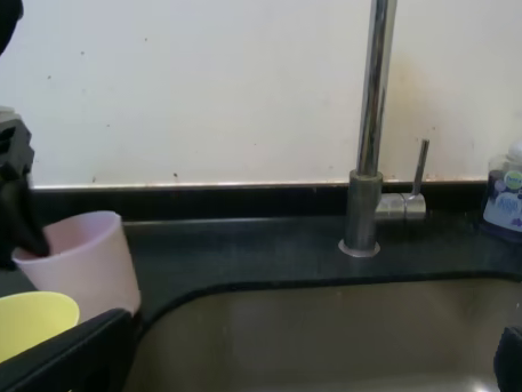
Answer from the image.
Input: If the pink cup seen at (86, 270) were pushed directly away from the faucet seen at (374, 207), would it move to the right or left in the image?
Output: Left
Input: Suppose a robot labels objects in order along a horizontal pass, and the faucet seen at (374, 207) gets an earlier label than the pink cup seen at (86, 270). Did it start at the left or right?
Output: Right
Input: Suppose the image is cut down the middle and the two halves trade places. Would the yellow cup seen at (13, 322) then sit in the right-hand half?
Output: Yes
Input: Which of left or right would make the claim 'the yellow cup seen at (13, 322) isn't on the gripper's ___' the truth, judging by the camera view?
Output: Right
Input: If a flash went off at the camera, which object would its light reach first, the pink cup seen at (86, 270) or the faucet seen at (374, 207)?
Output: The pink cup
